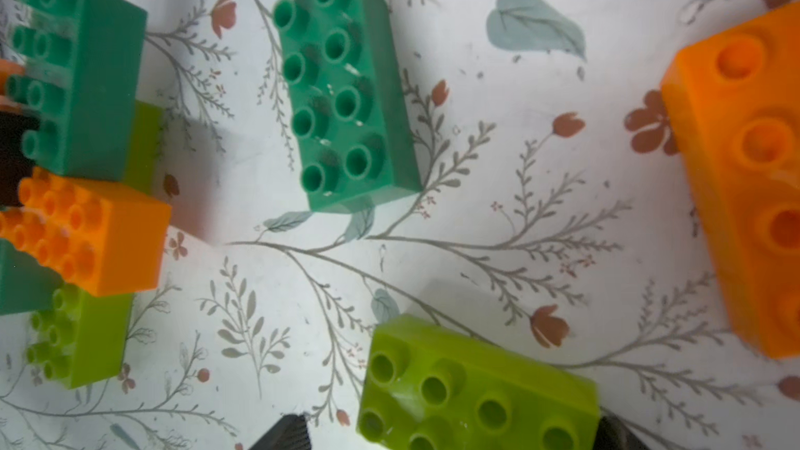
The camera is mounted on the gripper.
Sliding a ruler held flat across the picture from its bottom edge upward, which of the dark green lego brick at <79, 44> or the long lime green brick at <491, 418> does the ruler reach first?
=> The long lime green brick
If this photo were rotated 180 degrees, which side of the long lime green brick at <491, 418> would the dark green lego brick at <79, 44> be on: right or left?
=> Right
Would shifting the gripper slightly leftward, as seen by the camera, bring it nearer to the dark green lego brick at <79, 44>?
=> Yes
